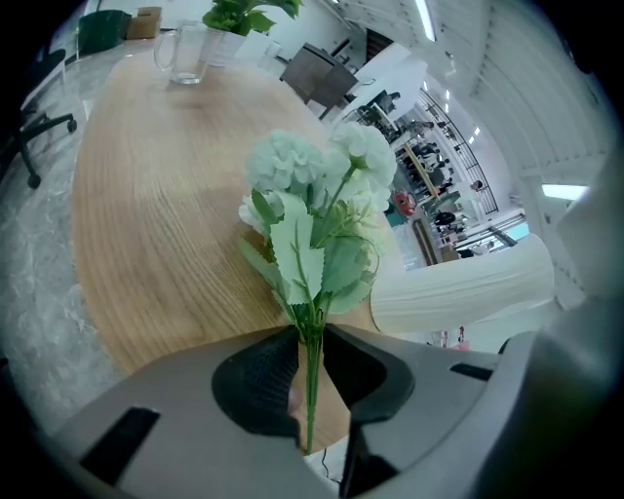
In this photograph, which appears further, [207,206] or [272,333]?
[207,206]

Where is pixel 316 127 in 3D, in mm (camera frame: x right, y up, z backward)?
(15, 347, -339)

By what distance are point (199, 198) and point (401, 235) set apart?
249.0 centimetres

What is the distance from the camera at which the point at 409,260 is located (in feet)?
6.619

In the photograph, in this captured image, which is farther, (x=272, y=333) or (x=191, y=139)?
(x=191, y=139)

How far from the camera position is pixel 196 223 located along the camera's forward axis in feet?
0.371

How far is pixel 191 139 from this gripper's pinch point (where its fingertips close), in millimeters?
241

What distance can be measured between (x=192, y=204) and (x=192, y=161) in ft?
0.187

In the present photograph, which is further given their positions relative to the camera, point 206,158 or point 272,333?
point 206,158

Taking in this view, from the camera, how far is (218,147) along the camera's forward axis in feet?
0.475

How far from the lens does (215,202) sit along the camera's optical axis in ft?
0.425

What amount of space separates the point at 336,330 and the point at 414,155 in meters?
3.486

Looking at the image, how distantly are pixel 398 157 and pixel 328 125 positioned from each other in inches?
83.94

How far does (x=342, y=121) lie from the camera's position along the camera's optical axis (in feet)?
8.176

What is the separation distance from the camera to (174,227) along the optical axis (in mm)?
100

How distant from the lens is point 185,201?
11.0 cm

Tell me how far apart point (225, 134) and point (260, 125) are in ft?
0.274

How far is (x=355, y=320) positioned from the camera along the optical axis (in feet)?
0.633

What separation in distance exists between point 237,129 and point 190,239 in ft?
0.608

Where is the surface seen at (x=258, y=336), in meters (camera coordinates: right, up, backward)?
(-0.028, -0.046, -0.072)

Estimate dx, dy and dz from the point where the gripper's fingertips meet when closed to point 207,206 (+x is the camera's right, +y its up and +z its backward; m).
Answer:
(-0.108, 0.098, -0.013)

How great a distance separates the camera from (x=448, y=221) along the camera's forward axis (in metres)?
3.445

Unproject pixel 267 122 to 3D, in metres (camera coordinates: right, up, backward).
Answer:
(-0.081, 0.243, -0.218)
